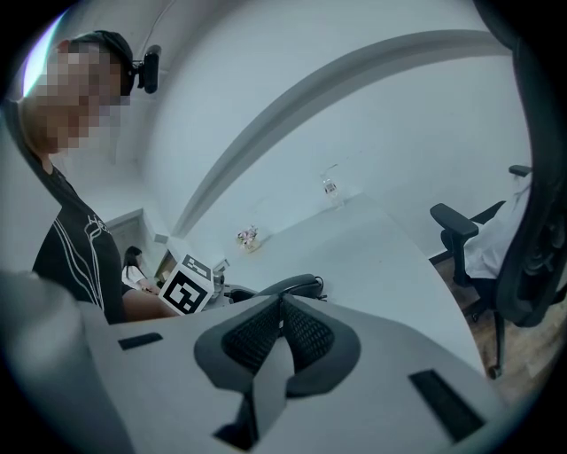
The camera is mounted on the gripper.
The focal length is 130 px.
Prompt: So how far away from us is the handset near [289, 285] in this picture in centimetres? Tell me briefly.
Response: It's roughly 22.6cm from the lens.

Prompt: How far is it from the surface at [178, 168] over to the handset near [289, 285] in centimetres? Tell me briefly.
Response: Just about 148.3cm.

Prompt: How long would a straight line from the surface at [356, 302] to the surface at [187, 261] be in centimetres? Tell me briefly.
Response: 27.1cm

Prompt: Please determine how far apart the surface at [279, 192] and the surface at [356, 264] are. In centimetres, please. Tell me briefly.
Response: approx 77.6cm

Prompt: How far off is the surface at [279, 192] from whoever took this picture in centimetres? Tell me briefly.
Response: Somewhere near 93.5cm.

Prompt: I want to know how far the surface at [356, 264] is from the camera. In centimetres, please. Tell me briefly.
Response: Its depth is about 25.1cm.

